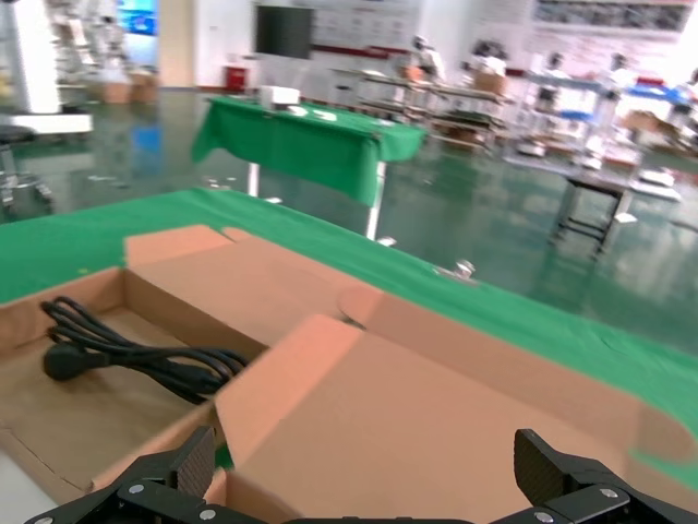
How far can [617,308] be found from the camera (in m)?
2.143

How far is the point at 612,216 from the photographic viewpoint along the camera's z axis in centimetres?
257.8

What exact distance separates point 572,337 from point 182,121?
554.4 centimetres

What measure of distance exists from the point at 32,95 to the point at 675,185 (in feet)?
19.777

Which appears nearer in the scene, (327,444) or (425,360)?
(327,444)

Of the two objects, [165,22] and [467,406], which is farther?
[165,22]

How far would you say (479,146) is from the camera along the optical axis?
201.12 inches

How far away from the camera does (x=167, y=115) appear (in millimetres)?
5391

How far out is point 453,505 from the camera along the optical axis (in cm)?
27.6

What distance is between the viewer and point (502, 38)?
15.892ft

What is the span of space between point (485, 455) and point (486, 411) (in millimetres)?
42

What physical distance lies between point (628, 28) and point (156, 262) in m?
5.339

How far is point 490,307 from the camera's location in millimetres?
633

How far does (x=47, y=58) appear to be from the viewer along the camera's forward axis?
3.905 m

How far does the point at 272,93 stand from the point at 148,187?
1368 millimetres

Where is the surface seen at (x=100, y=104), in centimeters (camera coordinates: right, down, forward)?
(-314.5, -201.2, 531.1)

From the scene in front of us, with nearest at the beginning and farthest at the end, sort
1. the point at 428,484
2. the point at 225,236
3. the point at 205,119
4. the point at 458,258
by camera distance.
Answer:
the point at 428,484, the point at 225,236, the point at 458,258, the point at 205,119

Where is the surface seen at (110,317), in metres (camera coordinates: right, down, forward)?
(-0.283, 0.062, 0.498)

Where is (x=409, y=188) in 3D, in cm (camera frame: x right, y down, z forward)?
(49.8, -65.1, 365.8)

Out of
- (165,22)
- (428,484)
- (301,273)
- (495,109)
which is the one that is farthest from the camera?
(165,22)

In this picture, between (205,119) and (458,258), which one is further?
(205,119)

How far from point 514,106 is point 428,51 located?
1.247 m

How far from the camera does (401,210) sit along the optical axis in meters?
3.158
